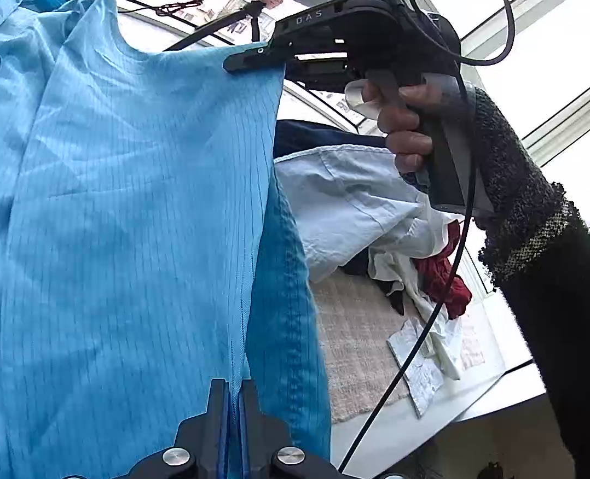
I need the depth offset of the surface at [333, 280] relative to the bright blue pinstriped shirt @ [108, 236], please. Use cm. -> about 21.8 centimeters
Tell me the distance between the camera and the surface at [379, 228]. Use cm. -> about 41.2 centimeters
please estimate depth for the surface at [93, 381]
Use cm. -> about 15.5 centimeters
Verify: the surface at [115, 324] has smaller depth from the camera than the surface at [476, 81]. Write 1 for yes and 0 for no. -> 1
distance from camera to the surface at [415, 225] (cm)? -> about 44.6 centimeters
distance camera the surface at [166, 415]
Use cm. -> about 16.3 centimeters
